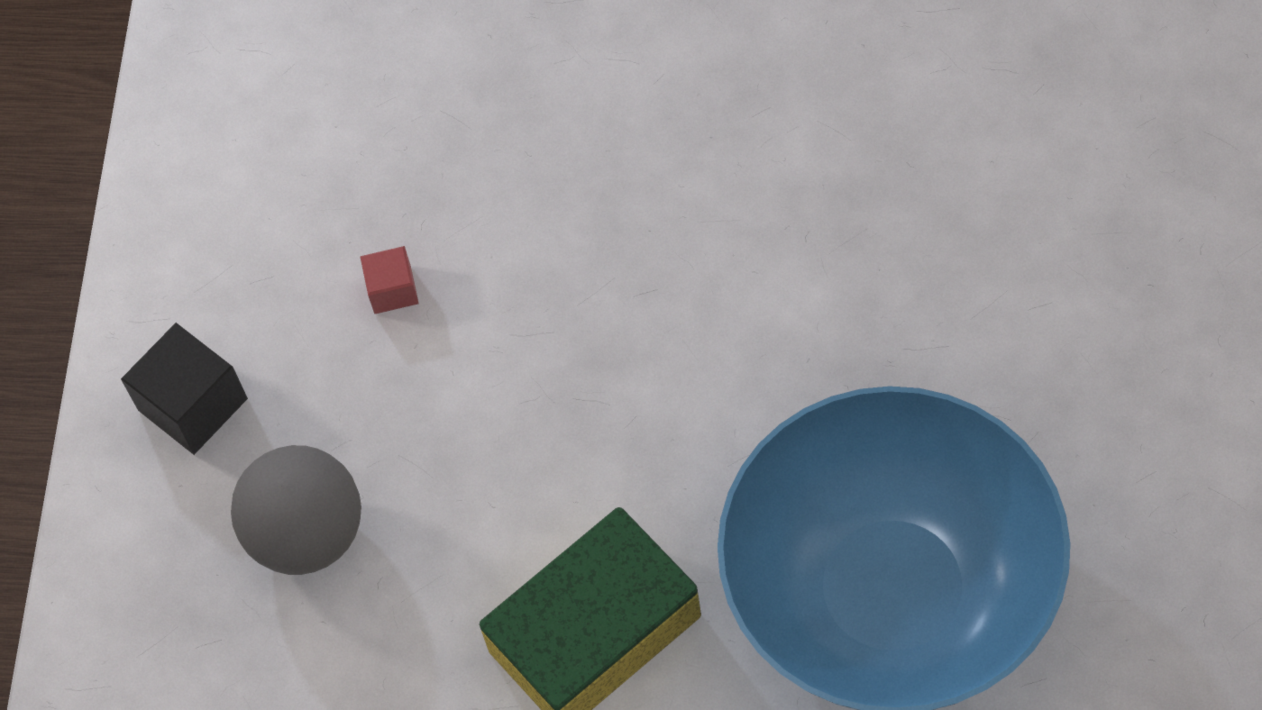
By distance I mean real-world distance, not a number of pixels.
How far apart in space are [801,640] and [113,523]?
1.218 feet

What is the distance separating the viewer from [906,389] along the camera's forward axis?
4.779ft

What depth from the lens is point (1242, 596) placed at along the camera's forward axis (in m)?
1.456

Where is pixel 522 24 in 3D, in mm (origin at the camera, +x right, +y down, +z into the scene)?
(-62, -188, 1637)

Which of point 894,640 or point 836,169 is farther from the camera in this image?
point 836,169

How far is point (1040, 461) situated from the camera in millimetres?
1434

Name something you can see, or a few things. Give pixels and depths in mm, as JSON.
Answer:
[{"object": "ball", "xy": [296, 510], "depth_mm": 1447}, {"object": "sponge", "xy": [591, 616], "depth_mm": 1435}]

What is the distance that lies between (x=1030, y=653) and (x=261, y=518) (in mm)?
389

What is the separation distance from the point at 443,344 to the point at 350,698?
204mm

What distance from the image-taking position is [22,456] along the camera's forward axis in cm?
238.6

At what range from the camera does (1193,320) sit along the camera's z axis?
1.525m

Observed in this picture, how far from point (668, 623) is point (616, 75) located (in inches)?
13.46

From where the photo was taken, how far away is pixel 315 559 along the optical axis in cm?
146.1

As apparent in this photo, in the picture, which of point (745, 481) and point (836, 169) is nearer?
point (745, 481)

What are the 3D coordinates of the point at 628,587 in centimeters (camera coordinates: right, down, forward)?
(-0.1, 11.6, 144.0)

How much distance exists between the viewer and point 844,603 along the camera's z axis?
57.74 inches

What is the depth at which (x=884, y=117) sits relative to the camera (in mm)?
1593
